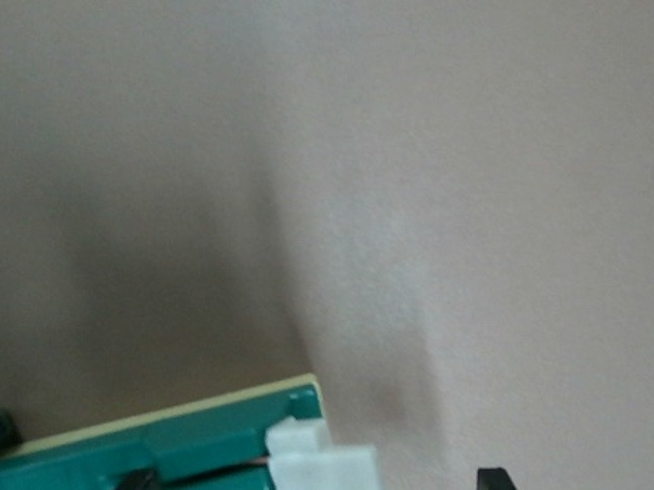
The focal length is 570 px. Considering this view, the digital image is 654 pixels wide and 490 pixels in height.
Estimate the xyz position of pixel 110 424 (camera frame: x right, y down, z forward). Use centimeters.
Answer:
(-7.2, 6.0, 19.0)

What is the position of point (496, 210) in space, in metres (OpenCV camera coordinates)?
(0.062, -0.012, 0.209)

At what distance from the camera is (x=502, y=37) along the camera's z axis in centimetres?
21.1

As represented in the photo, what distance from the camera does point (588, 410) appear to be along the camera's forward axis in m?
0.209

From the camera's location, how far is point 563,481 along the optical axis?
208mm

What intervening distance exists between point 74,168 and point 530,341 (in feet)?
0.562

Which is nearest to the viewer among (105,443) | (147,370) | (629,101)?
(105,443)

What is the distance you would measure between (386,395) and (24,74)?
16.3 cm

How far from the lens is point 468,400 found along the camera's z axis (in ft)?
0.673

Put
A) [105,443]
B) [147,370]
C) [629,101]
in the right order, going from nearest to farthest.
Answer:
[105,443]
[147,370]
[629,101]

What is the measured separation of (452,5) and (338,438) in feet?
0.528

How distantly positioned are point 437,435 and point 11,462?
139mm

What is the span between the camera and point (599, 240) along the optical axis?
0.212 m

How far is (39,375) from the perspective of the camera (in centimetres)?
19.2

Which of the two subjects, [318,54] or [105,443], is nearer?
[105,443]

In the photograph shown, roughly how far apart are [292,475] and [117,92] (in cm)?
13.7

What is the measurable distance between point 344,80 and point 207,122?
0.049m

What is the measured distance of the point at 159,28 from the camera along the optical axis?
0.200 m

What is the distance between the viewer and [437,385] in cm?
20.4

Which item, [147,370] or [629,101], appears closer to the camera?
[147,370]

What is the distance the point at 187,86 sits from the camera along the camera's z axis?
200 millimetres

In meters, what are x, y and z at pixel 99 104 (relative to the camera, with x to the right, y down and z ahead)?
(-0.075, -0.046, 0.197)
